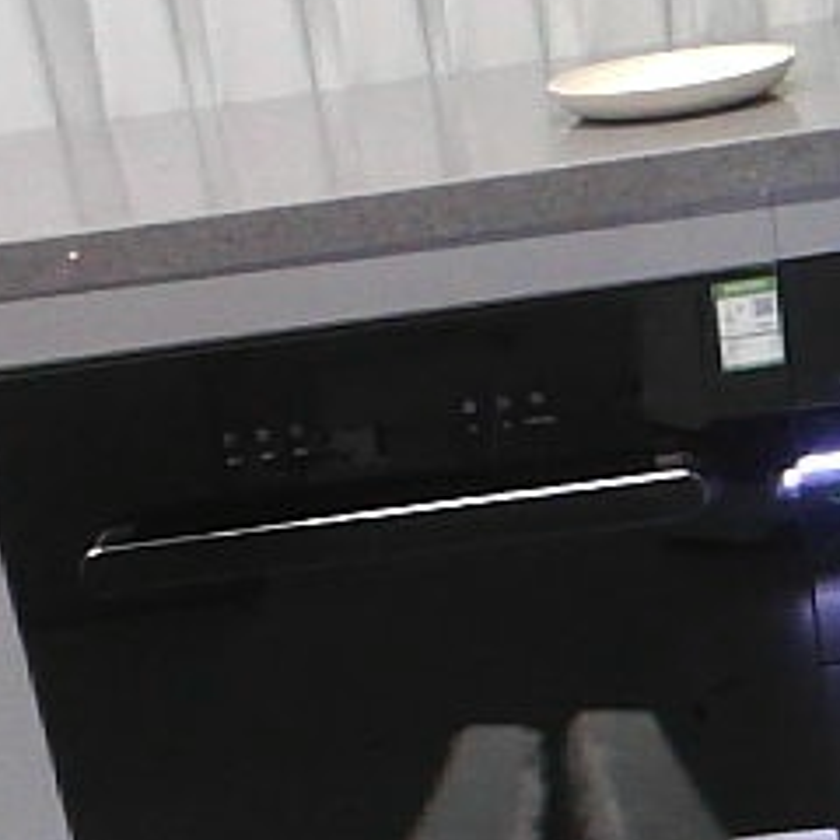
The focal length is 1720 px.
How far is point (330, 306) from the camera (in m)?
1.210
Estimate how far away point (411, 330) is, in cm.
121.6
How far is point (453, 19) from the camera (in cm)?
176.9
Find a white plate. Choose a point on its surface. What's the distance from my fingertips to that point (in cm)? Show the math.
Where the fingertips would meet: at (541, 838), depth ~ 12.0 cm
White plate: at (624, 92), depth ~ 127.0 cm
Ahead = object depth - fingertip depth = 127.0 - 12.0 = 115.0 cm
Right of the fingertips ~ 6.4 cm
Down from the fingertips ~ -26.2 cm
Distance = sqrt(ahead**2 + right**2 + down**2) = sqrt(115.0**2 + 6.4**2 + (-26.2)**2) = 118.1 cm
